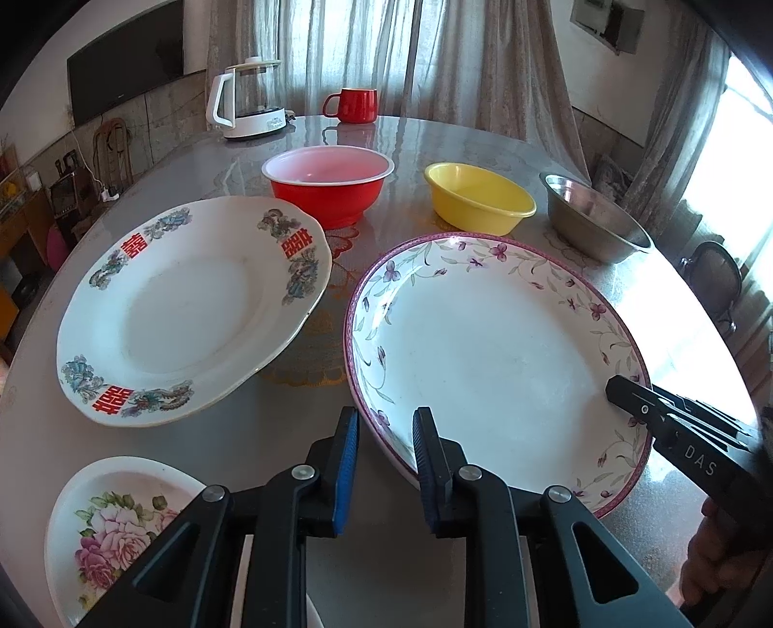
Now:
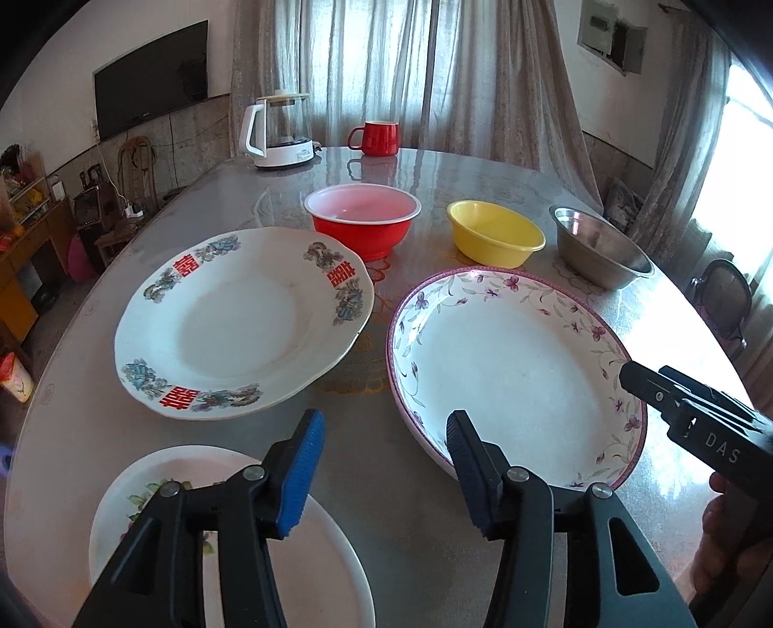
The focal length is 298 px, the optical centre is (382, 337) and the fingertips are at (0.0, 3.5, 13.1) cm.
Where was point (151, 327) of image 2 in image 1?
[95, 318]
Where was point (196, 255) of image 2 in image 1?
[145, 233]
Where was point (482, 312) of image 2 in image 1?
[464, 285]
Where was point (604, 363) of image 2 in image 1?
[605, 346]
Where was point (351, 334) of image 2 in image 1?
[300, 314]
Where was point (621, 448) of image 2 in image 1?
[625, 448]
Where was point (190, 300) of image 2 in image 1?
[137, 284]
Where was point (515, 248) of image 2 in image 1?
[503, 212]
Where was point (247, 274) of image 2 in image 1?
[198, 251]
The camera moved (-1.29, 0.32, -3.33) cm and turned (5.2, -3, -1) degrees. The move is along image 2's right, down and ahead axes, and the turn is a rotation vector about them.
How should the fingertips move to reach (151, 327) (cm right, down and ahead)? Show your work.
Same point in image 1: (95, 318)
Lens distortion: too large to triangulate
Depth by eye ≈ 17.2 cm
Right of the camera ≈ -17.2 cm
Down from the camera ≈ -0.7 cm
Offset = (right, down, depth) - fingertips = (-17.2, -0.7, 17.2) - (0.0, 3.5, 13.1) = (-17.2, -4.2, 4.1) cm
Between the fingers? no
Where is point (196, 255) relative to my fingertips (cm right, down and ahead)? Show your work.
Same point in image 1: (145, 233)
Lens distortion: too large to triangulate
Depth by eye ≈ 22.0 cm
Right of the camera ≈ -16.5 cm
Down from the camera ≈ -7.2 cm
Offset = (right, down, depth) - fingertips = (-16.5, -7.2, 22.0) - (0.0, 3.5, 13.1) = (-16.5, -10.7, 8.9) cm
Between the fingers? no
